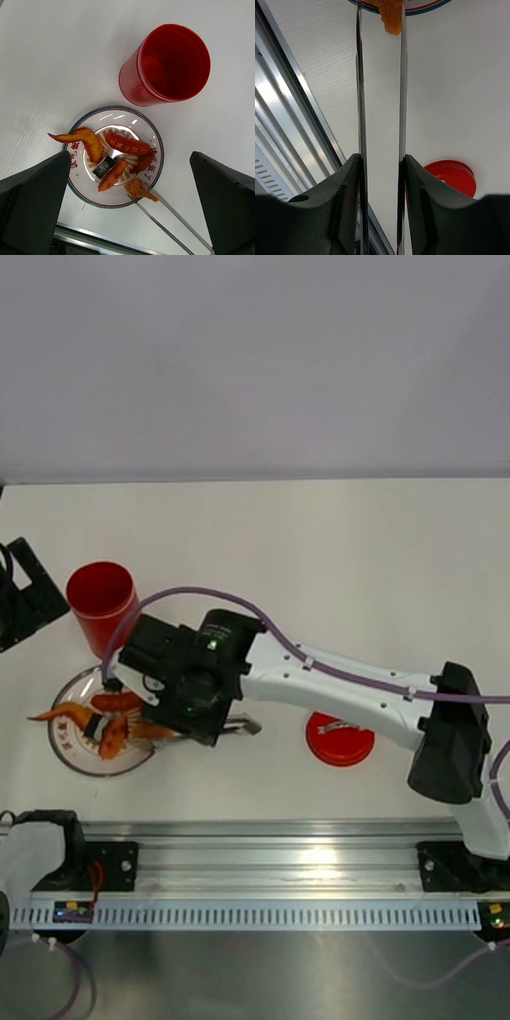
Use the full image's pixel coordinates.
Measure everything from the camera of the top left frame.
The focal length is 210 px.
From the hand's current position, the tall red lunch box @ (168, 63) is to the right.
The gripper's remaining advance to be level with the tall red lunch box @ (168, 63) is 27.5 cm.
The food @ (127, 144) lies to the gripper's left.
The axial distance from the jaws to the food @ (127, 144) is 15.3 cm.
